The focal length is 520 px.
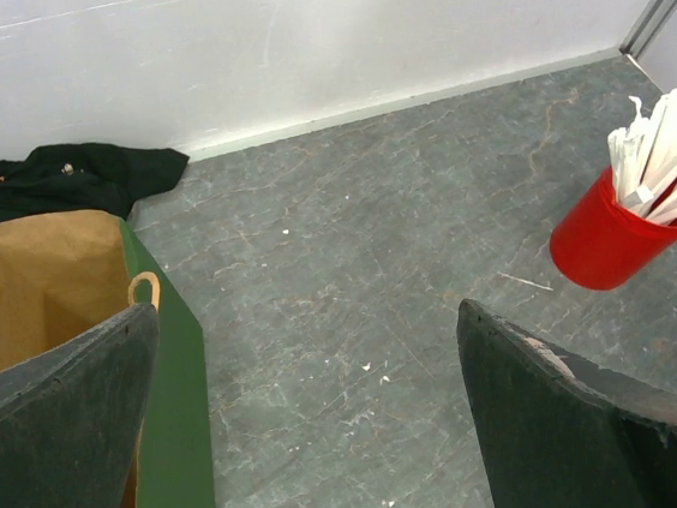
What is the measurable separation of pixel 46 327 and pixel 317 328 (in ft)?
0.956

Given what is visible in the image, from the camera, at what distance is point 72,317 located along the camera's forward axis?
1.635ft

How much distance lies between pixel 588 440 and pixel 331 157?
679mm

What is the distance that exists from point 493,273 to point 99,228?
0.474m

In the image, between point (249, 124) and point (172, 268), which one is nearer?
point (172, 268)

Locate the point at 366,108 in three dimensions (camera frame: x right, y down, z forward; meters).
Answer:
(0.041, -0.220, 0.785)

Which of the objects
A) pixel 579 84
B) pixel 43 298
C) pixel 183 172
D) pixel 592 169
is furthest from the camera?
pixel 579 84

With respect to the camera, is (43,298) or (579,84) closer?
(43,298)

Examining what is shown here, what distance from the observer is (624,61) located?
860mm

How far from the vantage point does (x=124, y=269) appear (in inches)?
17.17

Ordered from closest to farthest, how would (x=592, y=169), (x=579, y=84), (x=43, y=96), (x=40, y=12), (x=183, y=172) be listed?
(x=40, y=12), (x=43, y=96), (x=183, y=172), (x=592, y=169), (x=579, y=84)

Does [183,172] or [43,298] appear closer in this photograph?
[43,298]

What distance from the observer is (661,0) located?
0.813 metres

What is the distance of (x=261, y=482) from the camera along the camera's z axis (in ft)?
1.766

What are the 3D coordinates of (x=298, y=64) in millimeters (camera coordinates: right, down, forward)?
(-54, -252, 683)

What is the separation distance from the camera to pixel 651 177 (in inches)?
21.33

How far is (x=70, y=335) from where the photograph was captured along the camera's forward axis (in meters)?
0.489

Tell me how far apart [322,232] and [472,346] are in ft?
1.805

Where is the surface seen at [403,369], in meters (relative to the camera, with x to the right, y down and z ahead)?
(0.074, 0.132, 0.602)

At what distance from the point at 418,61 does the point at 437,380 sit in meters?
0.451

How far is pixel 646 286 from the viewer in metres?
0.670

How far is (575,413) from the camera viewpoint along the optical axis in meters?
0.085

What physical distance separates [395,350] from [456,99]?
0.415m
